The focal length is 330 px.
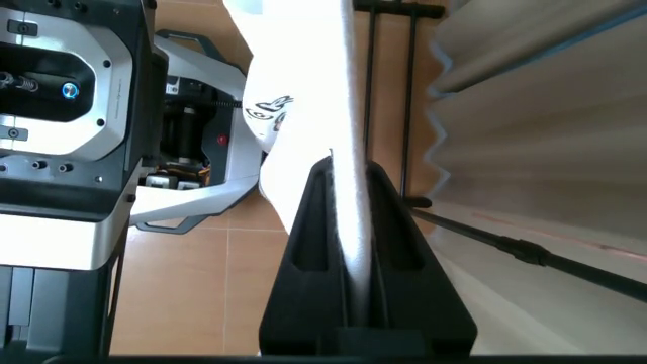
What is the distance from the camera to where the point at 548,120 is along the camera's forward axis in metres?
0.768

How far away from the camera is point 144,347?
3.855ft

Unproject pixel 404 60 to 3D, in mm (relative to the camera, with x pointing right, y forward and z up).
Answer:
(315, 1233, 463)

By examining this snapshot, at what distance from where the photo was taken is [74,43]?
35.1 cm

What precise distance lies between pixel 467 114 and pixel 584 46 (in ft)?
1.634

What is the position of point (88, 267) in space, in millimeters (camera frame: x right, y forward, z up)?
(-252, 348, -92)

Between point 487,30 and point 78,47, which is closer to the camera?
point 78,47

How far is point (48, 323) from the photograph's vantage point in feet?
1.143

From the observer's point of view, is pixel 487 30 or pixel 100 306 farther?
pixel 487 30

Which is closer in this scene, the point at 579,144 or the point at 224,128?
the point at 579,144

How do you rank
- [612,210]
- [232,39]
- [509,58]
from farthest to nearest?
[232,39] > [509,58] > [612,210]

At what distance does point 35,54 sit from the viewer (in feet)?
1.142

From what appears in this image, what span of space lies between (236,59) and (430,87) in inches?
29.01

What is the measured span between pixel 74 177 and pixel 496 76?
1.061 metres

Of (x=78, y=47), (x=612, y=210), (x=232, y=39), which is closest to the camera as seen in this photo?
(x=78, y=47)

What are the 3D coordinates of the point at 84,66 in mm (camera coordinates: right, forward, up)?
(-263, 357, 129)

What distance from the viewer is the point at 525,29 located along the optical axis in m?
0.808

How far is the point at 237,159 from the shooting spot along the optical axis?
39.98 inches

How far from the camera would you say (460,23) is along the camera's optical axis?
3.619 feet

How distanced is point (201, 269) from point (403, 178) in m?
0.820

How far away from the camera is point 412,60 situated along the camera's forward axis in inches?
48.38

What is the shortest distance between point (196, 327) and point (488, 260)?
103.1 cm

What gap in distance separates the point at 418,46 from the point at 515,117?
0.506 m
